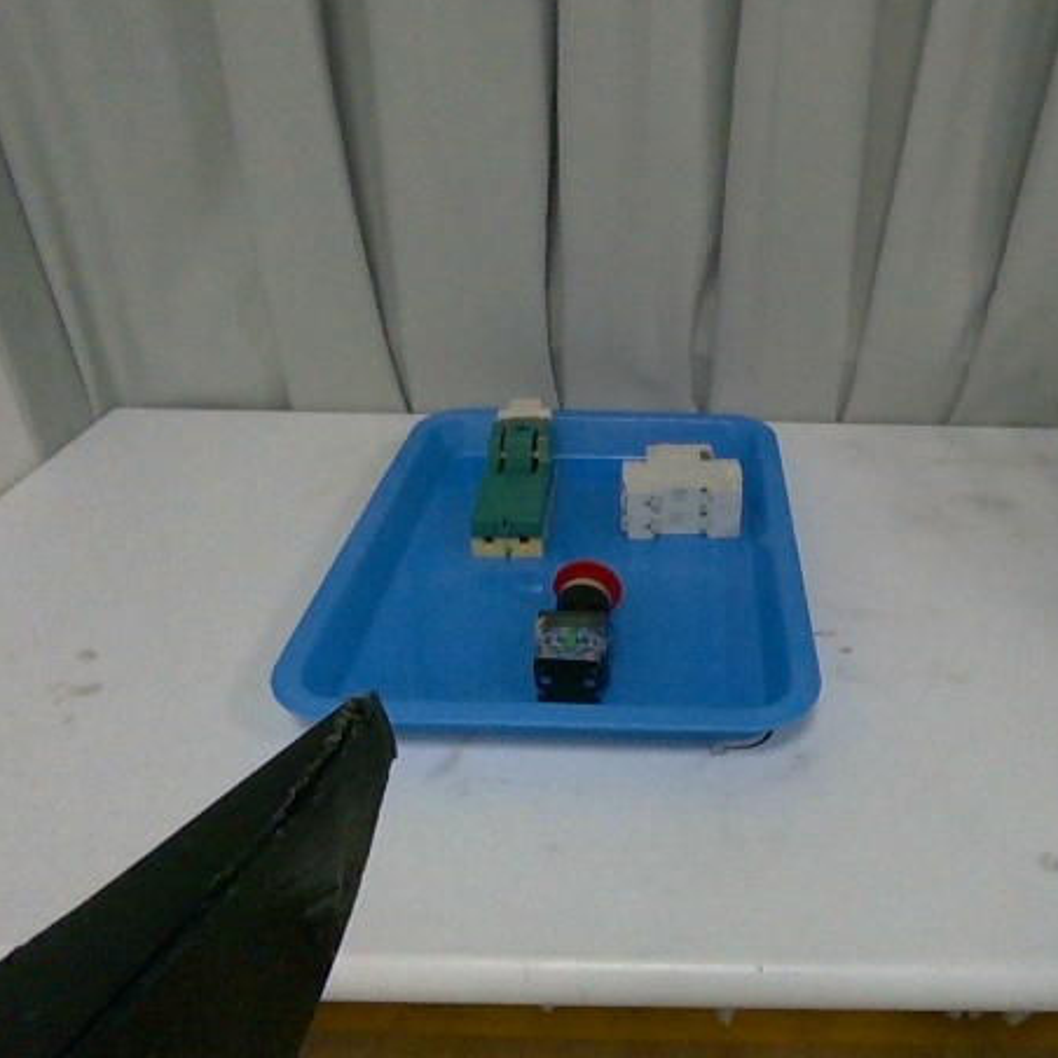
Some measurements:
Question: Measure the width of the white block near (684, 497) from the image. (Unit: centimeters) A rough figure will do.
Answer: The white block near (684, 497): about 8 centimeters.

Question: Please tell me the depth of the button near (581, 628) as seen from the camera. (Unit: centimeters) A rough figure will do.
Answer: Somewhere near 48 centimeters.

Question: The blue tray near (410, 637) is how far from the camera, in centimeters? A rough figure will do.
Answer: Close to 52 centimeters.

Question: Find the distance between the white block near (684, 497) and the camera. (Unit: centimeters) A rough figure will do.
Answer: Somewhere near 60 centimeters.

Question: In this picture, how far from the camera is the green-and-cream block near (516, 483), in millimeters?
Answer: Approximately 623 millimeters.

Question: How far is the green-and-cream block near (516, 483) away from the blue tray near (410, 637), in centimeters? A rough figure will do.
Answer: Estimated: 14 centimeters.

